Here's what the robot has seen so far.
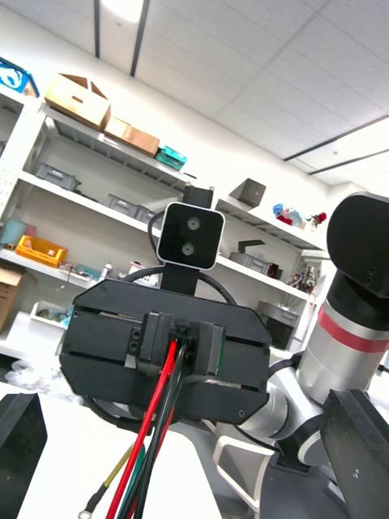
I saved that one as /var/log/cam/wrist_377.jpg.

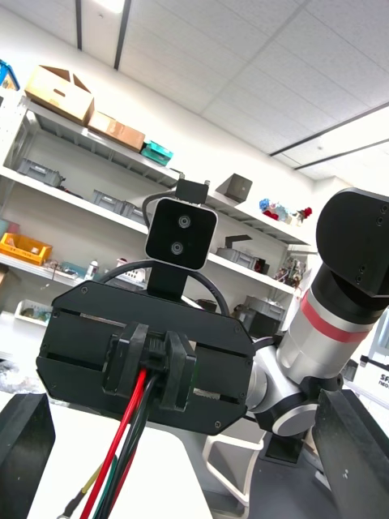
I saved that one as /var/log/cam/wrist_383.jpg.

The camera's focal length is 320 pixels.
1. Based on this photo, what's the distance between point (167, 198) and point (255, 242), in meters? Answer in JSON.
{"answer_m": 3.12}
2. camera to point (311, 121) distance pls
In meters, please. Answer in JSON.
{"answer_m": 2.74}
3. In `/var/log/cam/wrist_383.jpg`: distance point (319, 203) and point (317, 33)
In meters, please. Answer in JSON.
{"answer_m": 1.84}
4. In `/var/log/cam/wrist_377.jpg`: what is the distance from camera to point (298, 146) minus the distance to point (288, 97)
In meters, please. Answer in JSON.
{"answer_m": 0.57}
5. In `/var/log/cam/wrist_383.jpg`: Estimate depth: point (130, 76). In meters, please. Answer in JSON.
{"answer_m": 2.90}
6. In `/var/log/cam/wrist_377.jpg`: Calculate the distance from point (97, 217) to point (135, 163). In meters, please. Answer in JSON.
{"answer_m": 0.56}
